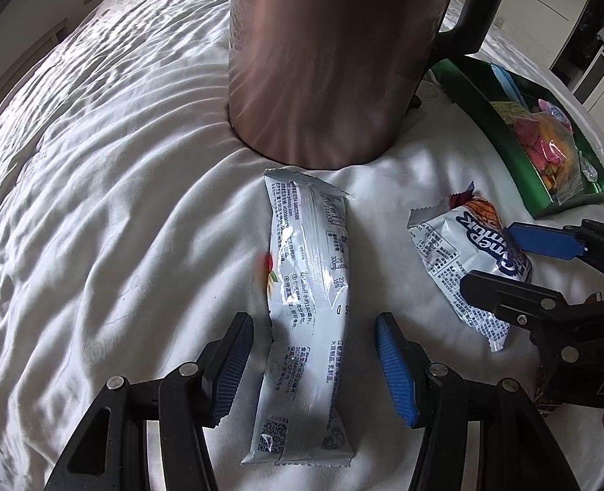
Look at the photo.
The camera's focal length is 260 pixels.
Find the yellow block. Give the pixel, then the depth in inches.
There isn't a yellow block in this view.
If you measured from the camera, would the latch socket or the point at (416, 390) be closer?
This image doesn't seem to have a latch socket in it.
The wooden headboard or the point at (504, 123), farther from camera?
This image doesn't seem to have a wooden headboard in it.
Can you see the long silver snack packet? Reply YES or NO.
YES.
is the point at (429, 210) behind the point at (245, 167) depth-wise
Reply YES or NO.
NO.
